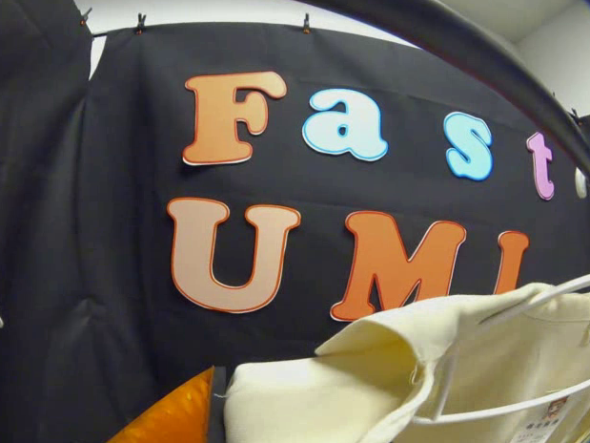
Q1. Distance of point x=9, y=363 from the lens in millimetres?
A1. 374 millimeters

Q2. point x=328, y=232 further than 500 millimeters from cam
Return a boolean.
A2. true

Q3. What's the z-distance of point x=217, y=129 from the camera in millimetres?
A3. 806 millimeters

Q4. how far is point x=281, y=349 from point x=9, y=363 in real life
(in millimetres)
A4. 710 millimeters

